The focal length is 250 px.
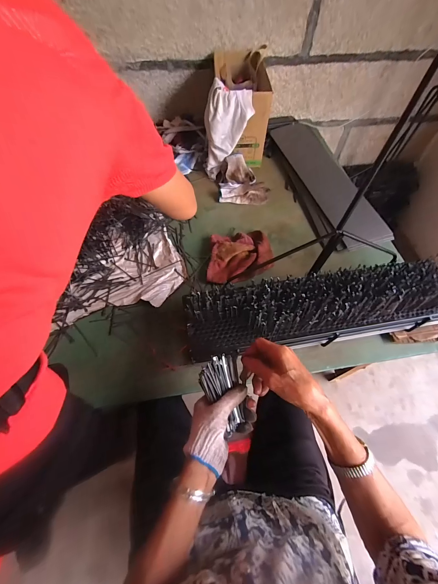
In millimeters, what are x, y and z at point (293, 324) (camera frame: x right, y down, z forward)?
(151, 65, 515)

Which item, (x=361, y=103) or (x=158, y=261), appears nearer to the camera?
(x=158, y=261)

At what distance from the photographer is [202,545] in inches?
14.15

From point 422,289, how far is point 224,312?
42.1cm

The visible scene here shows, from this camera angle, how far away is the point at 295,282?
0.539 metres

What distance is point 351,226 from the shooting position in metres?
0.782

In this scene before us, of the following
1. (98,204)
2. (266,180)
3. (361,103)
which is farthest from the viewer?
(361,103)

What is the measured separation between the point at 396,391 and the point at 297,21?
1481 mm

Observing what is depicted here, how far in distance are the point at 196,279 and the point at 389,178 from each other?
1.215m

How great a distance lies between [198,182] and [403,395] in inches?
49.13

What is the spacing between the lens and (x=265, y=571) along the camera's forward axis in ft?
0.868

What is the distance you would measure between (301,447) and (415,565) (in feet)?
0.915

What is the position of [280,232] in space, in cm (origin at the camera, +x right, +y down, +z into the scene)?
(18.8, -18.2, 78.0)

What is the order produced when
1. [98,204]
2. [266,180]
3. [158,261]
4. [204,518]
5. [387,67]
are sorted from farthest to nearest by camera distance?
[387,67]
[266,180]
[158,261]
[204,518]
[98,204]

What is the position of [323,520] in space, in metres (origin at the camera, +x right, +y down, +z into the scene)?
(0.178, 0.388, 0.430)

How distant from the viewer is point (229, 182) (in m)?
0.872

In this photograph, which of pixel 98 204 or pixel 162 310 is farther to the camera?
pixel 162 310

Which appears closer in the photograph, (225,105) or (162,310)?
(162,310)

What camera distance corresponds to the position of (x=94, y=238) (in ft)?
2.362

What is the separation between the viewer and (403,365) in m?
1.191

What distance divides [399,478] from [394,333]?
747mm

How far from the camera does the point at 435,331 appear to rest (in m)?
0.610

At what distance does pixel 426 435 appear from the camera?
104.2cm
